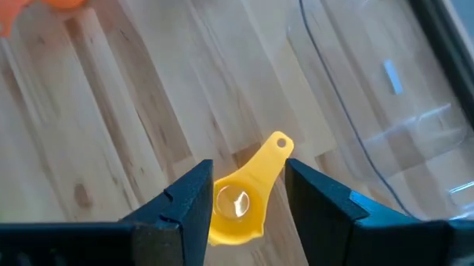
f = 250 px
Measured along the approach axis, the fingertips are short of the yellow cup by 0.147 m.
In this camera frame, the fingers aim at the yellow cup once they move down.
